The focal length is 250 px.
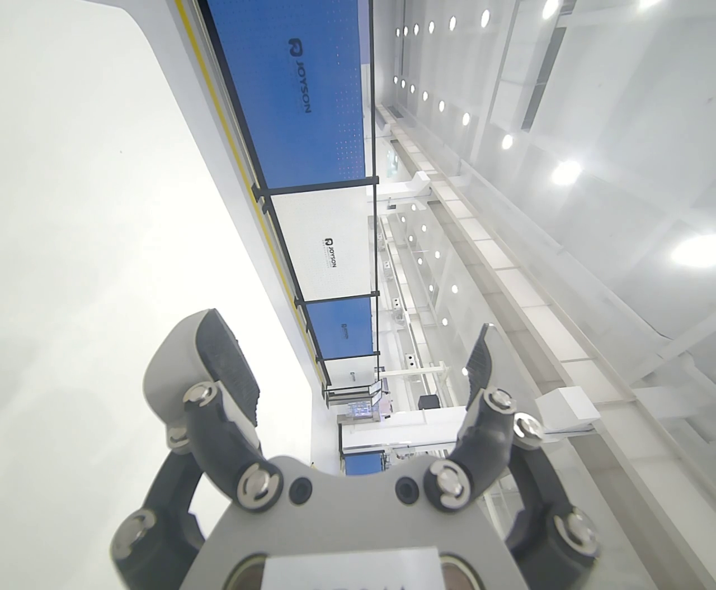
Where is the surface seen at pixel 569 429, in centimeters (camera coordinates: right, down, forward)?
(263.4, 155.8, 298.3)

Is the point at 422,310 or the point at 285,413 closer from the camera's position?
the point at 285,413

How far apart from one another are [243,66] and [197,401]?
2000 mm

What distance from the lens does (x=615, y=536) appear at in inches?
106.60

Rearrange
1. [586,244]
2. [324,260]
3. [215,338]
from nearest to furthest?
[215,338] → [324,260] → [586,244]

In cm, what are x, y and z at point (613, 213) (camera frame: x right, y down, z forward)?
(299.9, -98.4, 282.7)

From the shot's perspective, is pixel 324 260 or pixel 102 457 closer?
pixel 102 457

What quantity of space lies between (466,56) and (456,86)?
43.1 cm

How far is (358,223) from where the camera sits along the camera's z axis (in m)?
2.007

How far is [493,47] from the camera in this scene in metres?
3.906

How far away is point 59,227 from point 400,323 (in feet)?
18.419

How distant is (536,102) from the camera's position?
3532 millimetres

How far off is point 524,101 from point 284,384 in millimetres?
5058

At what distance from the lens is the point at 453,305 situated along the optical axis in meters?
5.126

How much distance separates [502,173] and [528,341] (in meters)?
2.795

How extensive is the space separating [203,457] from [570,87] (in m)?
4.827

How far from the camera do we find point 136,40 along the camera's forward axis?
9.30 inches

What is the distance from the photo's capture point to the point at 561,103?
316.6 cm

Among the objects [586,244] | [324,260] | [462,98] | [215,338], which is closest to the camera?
[215,338]

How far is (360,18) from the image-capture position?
1286mm

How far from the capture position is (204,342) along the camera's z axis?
88 mm

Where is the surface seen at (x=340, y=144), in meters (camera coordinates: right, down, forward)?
(-0.062, -1.031, 1.654)

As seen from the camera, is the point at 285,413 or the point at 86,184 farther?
the point at 285,413
